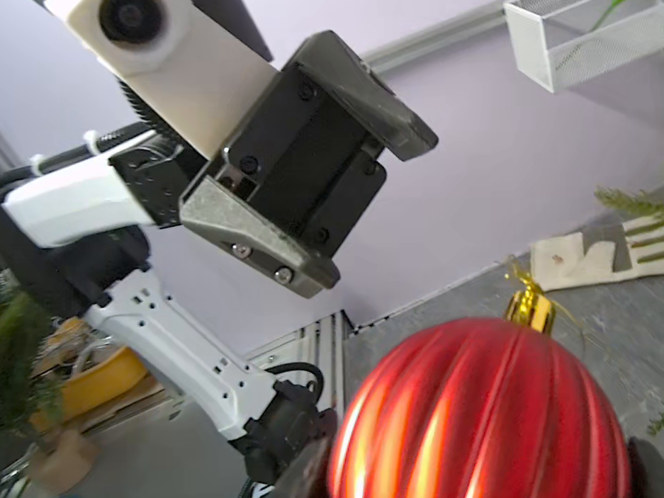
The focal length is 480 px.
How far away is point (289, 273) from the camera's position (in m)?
0.214

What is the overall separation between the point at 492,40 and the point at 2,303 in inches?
30.95

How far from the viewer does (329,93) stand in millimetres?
197

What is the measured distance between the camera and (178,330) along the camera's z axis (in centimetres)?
56.0

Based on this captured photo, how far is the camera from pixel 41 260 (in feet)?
1.672

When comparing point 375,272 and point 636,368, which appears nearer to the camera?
point 636,368

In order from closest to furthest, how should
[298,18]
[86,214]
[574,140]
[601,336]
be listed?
[86,214] < [601,336] < [298,18] < [574,140]

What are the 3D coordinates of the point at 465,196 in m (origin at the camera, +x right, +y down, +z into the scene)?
(0.233, -0.085, 0.796)

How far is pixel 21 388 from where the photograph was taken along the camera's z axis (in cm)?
91.3

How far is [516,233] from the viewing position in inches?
32.39

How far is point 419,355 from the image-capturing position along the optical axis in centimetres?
8.5

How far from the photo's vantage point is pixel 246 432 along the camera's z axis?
0.558 metres

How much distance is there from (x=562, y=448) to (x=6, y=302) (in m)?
0.898

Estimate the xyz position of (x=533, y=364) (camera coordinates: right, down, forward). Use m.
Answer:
(0.034, 0.018, 0.076)

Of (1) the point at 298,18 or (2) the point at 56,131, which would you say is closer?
(1) the point at 298,18

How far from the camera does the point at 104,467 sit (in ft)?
2.952

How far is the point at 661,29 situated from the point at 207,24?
63.2cm

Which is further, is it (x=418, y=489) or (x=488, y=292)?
(x=488, y=292)

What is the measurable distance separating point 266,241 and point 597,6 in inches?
26.66

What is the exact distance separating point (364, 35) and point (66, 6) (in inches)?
23.24

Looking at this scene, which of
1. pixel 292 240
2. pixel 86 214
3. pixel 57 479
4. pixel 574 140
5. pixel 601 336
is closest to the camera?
pixel 292 240

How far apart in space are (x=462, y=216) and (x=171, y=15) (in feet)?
2.252

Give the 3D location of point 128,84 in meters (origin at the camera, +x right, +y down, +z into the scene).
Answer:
(-0.072, -0.058, 0.203)
